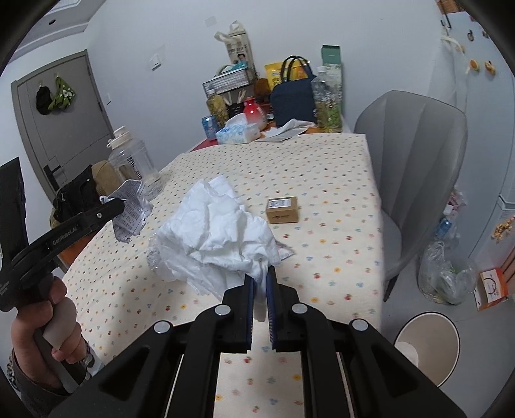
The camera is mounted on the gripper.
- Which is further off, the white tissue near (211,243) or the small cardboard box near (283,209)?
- The small cardboard box.
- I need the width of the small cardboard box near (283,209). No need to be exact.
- 0.05 m.
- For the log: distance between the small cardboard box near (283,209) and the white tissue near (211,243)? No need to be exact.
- 0.19 m.
